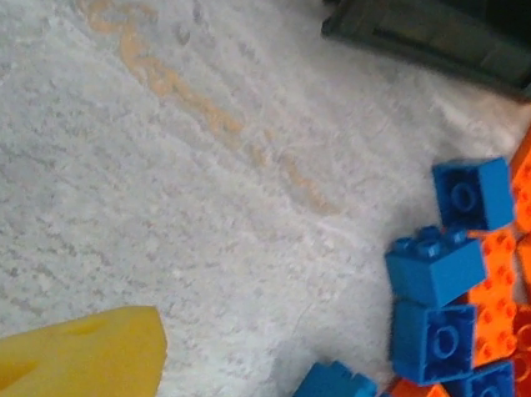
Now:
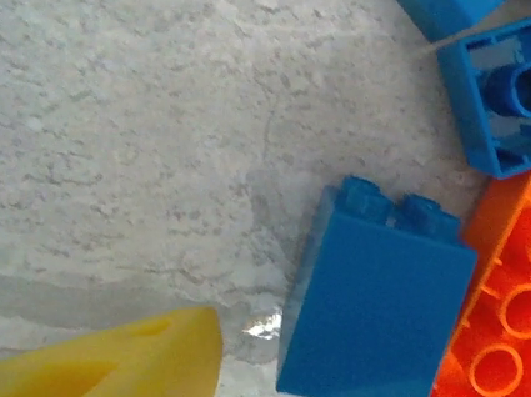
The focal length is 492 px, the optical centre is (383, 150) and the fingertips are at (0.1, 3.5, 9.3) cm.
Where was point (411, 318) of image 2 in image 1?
out of view
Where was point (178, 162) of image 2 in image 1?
[245, 324]
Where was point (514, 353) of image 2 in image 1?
out of view
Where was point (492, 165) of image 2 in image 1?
[419, 377]
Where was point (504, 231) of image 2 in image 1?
out of view
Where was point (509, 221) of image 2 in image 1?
out of view
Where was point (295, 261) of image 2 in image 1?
out of view
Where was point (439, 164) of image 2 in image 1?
[374, 364]
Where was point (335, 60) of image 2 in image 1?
[347, 288]
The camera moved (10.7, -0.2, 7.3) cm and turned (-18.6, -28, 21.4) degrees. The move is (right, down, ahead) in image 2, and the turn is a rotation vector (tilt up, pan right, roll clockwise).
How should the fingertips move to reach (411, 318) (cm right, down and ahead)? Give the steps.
Match in image 1: out of view, so can't triangulate
Depth by eye ≈ 10.1 cm
Right of the camera = (x - centre x) · depth / focal length = (411 - 383) · 10.1 / 492 = 0.6 cm
Down from the camera = (y - centre y) · depth / focal length = (318 - 150) · 10.1 / 492 = 3.4 cm
From the fingertips = (right, down, depth) - fingertips = (0.6, 3.4, 10.1) - (0.1, 3.5, 9.3) = (0.5, -0.1, 0.8) cm
Would closing now pinch that exact spot? maybe
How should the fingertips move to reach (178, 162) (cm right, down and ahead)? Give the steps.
Match in image 1: (245, 324)
Lens distortion: small
Corrected for the turn = (245, 324) rotated by (18.6, 28, -21.4) degrees = (528, 150)
Shift in x = 528 - 178 = 350 px
Pixels from centre = 528 - 383 = 145 px
Depth = (focal length · move right - pixels from centre · move ahead) / shift = (492 · 10.7 - 145 · 7.3) / 350 = (5264.4 - 1058.5) / 350 = 4205.9 / 350 = 12.0 cm
Right of the camera = (x - centre x) · depth / focal length = (178 - 383) · 12.0 / 492 = -5.0 cm
Down from the camera = (y - centre y) · depth / focal length = (162 - 150) · 12.0 / 492 = 0.3 cm
From the fingertips = (right, down, depth) - fingertips = (-5.0, 0.3, 12.0) - (0.1, 3.5, 9.3) = (-5.1, -3.2, 2.7) cm
Would closing now pinch that exact spot? no
